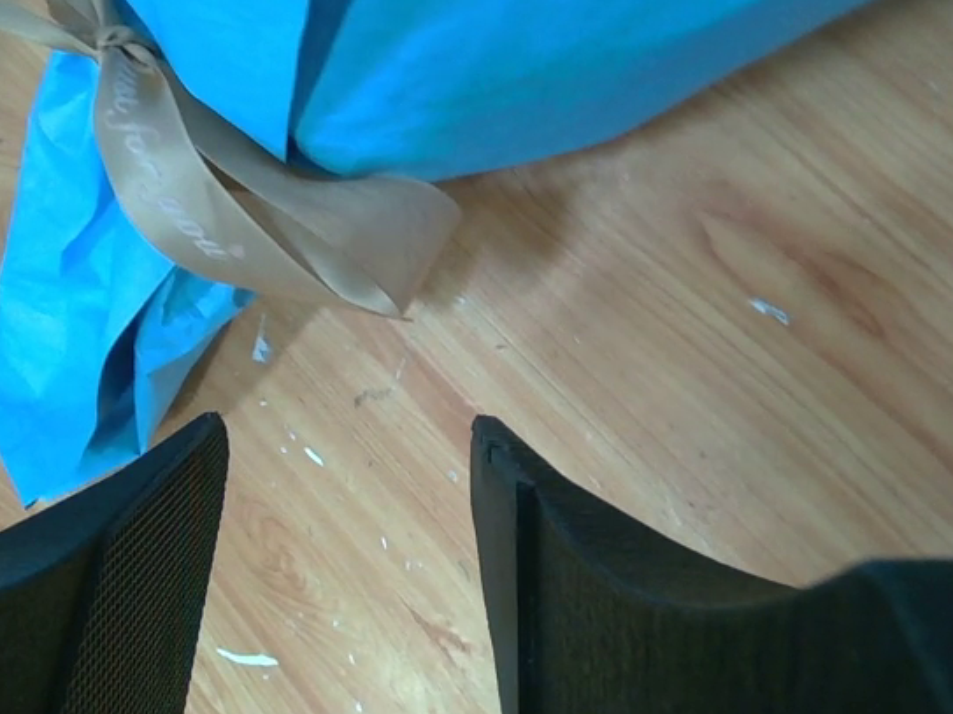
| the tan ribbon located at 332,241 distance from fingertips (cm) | 4.2 |
